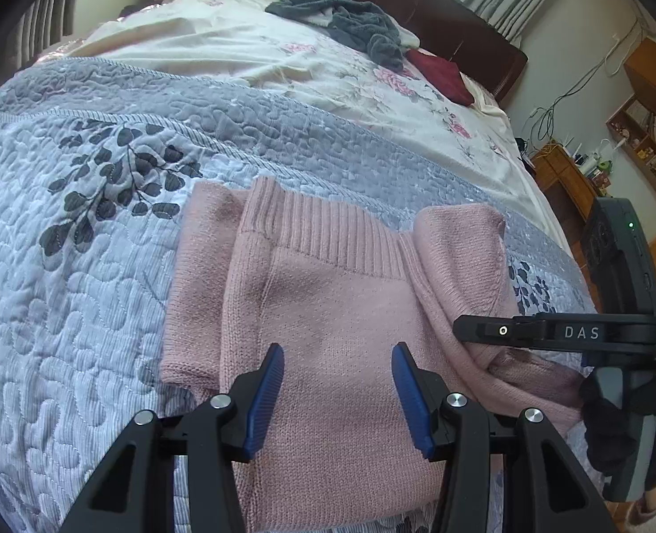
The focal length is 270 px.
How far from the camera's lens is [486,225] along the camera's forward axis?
0.241 metres

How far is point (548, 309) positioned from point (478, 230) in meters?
0.306

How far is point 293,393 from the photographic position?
0.155 metres

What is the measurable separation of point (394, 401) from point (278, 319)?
0.106m

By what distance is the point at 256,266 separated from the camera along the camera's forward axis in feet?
0.599

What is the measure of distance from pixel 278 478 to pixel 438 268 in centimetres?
20.4

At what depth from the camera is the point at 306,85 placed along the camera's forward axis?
0.438 meters

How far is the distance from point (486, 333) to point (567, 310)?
481 millimetres

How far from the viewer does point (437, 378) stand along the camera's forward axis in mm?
89

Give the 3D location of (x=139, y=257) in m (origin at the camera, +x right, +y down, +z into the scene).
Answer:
(-0.137, -0.008, 0.164)

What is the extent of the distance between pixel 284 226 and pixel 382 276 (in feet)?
0.313

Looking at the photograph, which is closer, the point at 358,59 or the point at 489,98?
the point at 358,59

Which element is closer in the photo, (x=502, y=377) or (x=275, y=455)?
(x=275, y=455)

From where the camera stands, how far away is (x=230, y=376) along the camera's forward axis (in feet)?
0.434

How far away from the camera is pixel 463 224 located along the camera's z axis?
9.65 inches

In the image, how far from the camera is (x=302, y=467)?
13.2 cm

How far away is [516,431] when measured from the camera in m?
0.057

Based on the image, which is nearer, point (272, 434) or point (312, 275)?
point (272, 434)

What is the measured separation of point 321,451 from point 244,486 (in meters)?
0.056

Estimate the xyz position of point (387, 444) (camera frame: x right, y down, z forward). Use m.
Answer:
(0.043, 0.129, 0.165)

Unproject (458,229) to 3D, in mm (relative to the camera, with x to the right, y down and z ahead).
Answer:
(127, -37, 243)

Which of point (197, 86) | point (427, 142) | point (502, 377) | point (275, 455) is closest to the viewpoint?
point (275, 455)

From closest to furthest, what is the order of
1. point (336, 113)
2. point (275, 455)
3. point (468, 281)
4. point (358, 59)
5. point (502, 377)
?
point (275, 455) → point (502, 377) → point (468, 281) → point (336, 113) → point (358, 59)
